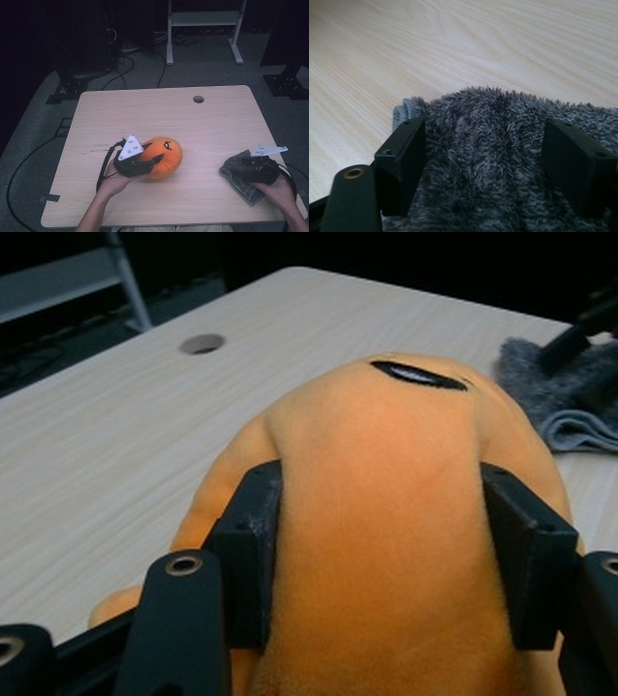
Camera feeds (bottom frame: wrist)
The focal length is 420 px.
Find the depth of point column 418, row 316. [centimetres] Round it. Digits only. 48
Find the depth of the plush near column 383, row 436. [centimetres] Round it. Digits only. 9
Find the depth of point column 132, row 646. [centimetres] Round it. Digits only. 5
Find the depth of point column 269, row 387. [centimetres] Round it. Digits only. 40
